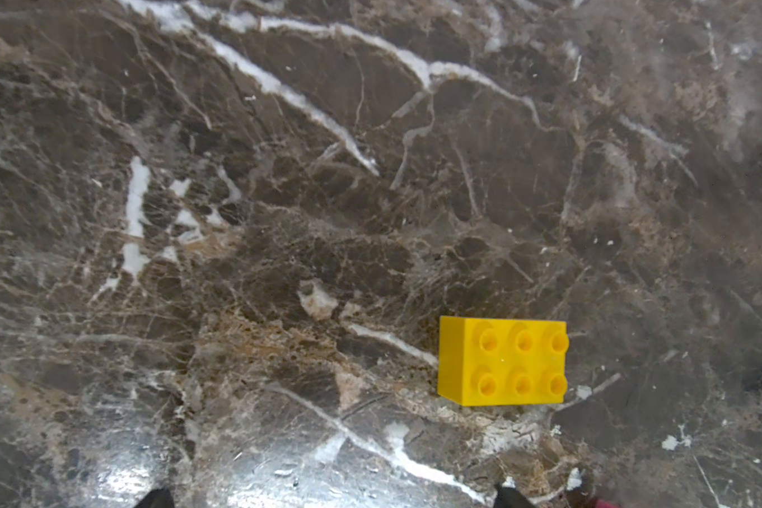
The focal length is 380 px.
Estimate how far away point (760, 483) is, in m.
0.213
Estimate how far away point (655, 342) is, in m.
0.193
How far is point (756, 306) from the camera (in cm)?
21.2
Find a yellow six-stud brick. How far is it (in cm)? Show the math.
Location: (503, 360)
Endpoints: (439, 361), (565, 365)
Apparent span = √((565 − 439)² + (365 − 361)²) = 126 px
True span ≈ 5.1 cm
Depth = focal length × true span ÷ apparent span = 380 × 5.1 ÷ 126 = 15.4 cm
